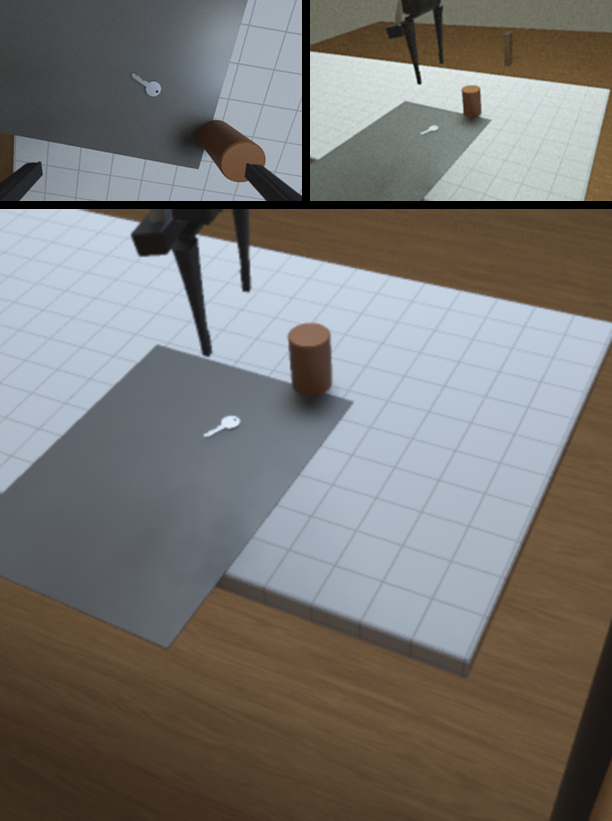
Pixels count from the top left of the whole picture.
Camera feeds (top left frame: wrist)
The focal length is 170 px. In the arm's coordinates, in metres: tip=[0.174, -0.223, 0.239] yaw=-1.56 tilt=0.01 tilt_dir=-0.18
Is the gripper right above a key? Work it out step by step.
Key: at (149, 85)
Going straight down, the gripper lands at: (142, 102)
Error right in the image ≈ 0.008 m
Error up in the image ≈ 0.025 m
Image right, in the arm's axes = (cos(yaw), sin(yaw)) = (cos(-1.56), sin(-1.56)) = (0.011, -1.000)
Image up, in the arm's axes = (-sin(yaw), cos(yaw)) = (1.000, 0.011)
Move = error right · image right + error up · image up = 0.008 · (0.011, -1.000) + 0.025 · (1.000, 0.011) = (0.025, -0.008) m
Target = tip + move = (0.174, -0.223) + (0.025, -0.008) = (0.199, -0.231) m
Distance to move = √(0.025² + (-0.008)²) = 0.026 m
Lined up (within 0.02 m)? 0.026 ≥ 0.02, so no
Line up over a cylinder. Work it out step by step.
Cylinder: at (230, 149)
Going straight down, the gripper lands at: (142, 102)
Error right in the image ≈ 0.090 m
Error up in the image ≈ -0.034 m
Image right, in the arm's axes = (cos(yaw), sin(yaw)) = (cos(-1.56), sin(-1.56)) = (0.011, -1.000)
Image up, in the arm's axes = (-sin(yaw), cos(yaw)) = (1.000, 0.011)
Move = error right · image right + error up · image up = 0.090 · (0.011, -1.000) + (-0.034) · (1.000, 0.011) = (-0.033, -0.090) m
Target = tip + move = (0.174, -0.223) + (-0.033, -0.090) = (0.141, -0.313) m
Distance to move = √((-0.033)² + (-0.090)²) = 0.096 m
Lined up before the move (within 0.02 m)? 0.096 ≥ 0.02, so no
